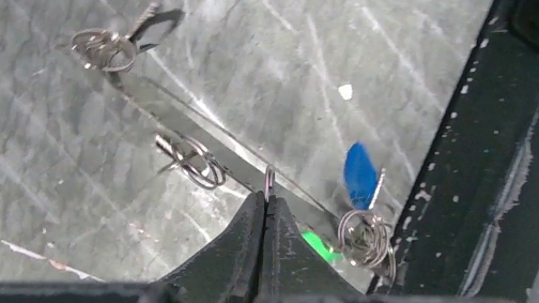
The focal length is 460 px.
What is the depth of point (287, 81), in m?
0.298
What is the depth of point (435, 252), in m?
0.322
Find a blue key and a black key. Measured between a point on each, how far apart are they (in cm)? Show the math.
Blue key: at (357, 178), depth: about 30.9 cm
Black key: at (160, 23), depth: about 27.9 cm
Difference in the image plane: about 15.6 cm
Depth difference = 30.9 - 27.9 = 3.0 cm
Straight-line distance = sqrt(difference in the image plane^2 + depth difference^2) = sqrt(15.6^2 + 3.0^2) = 15.9 cm
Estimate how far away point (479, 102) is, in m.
0.332
